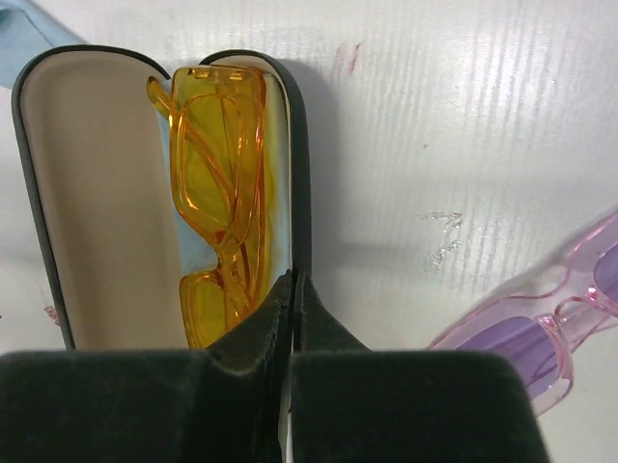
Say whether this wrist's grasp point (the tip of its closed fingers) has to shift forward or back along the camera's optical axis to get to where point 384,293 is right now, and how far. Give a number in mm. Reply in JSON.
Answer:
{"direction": "forward", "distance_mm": 31}

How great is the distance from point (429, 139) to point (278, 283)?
0.08 meters

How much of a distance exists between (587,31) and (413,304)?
0.408ft

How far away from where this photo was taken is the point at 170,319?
172mm

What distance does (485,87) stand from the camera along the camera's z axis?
14.3 centimetres

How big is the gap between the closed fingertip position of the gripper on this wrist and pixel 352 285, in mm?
42

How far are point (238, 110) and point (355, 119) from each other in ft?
0.17

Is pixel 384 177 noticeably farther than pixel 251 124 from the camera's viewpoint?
Yes

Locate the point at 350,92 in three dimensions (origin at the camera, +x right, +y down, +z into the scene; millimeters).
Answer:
(16, -58, 154)

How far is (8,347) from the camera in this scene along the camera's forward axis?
0.831ft

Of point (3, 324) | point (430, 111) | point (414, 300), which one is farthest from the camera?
point (3, 324)

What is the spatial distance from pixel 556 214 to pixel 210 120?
141 millimetres

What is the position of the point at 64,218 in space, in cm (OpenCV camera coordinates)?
(-8.9, -0.5, 13.5)

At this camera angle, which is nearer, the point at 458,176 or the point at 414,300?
the point at 458,176

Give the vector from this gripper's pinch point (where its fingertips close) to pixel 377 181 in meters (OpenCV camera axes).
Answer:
(0.034, -0.042, 0.015)

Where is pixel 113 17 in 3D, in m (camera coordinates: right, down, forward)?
(-0.087, -0.095, 0.164)

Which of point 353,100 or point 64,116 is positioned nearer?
point 64,116

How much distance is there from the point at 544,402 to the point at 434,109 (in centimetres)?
12.1

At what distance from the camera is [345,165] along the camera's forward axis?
16.4 centimetres

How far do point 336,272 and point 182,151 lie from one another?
0.288 feet

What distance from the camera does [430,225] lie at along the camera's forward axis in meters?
0.17

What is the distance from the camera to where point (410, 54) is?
145mm

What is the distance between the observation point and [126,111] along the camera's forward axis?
0.14 meters

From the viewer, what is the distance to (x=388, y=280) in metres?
0.18

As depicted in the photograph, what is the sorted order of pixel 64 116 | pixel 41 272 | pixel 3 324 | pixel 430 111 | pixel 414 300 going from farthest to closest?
pixel 3 324 > pixel 41 272 > pixel 414 300 > pixel 430 111 > pixel 64 116

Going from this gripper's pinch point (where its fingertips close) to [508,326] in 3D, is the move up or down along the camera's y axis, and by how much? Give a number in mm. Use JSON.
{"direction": "down", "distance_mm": 21}

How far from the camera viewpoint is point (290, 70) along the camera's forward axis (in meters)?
0.16
